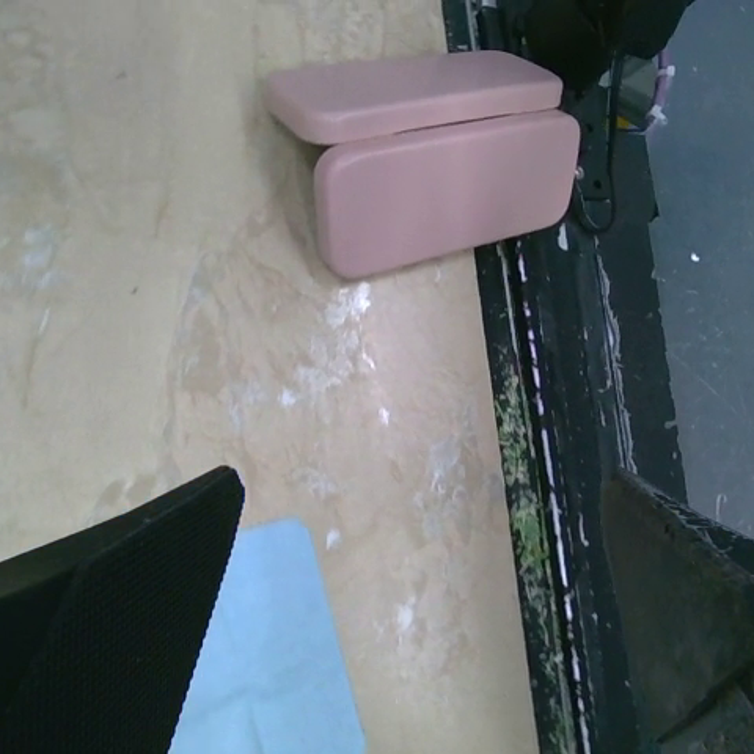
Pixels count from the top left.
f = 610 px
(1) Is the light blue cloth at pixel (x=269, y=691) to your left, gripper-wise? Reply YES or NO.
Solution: YES
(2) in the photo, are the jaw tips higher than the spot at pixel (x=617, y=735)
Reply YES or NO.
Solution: YES
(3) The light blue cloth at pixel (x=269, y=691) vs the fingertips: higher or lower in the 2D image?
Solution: lower
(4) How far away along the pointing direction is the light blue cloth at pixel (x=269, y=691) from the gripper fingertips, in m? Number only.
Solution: 0.007
